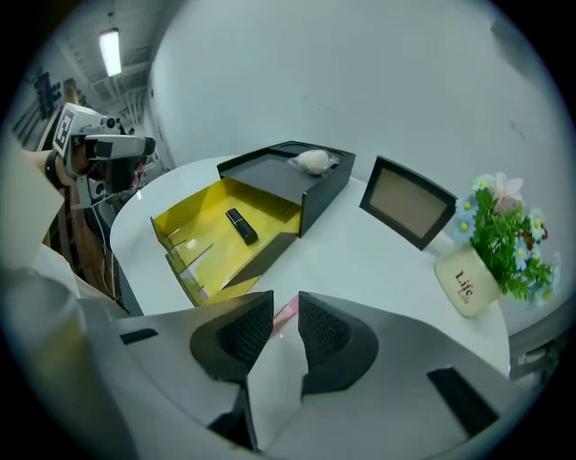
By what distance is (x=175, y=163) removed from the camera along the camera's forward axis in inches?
72.69

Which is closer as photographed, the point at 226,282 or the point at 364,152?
the point at 226,282

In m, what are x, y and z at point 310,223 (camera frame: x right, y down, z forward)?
(0.038, -0.007, 0.222)

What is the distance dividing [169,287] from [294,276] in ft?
0.590

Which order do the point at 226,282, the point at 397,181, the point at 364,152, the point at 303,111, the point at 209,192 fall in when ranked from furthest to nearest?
the point at 303,111, the point at 364,152, the point at 209,192, the point at 397,181, the point at 226,282

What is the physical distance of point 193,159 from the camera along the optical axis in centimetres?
119.3

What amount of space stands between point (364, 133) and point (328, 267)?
0.363 m

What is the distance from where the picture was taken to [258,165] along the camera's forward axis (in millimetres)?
269

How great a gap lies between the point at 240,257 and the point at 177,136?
6.470ft

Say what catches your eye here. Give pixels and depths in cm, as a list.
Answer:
- tray (202,236): 20.7 cm
- lipstick (240,225): 19.3 cm
- thin pink makeup stick (284,313): 13.4 cm

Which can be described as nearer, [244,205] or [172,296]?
[172,296]

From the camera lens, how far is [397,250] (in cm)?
19.2

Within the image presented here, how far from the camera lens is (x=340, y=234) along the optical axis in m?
0.217

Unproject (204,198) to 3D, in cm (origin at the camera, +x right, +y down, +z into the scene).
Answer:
(-16.4, -5.8, 24.2)

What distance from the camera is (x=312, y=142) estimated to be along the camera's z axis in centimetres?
40.5

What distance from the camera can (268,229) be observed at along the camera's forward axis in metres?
0.217

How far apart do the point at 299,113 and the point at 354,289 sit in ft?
1.652

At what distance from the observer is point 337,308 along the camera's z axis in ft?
0.246
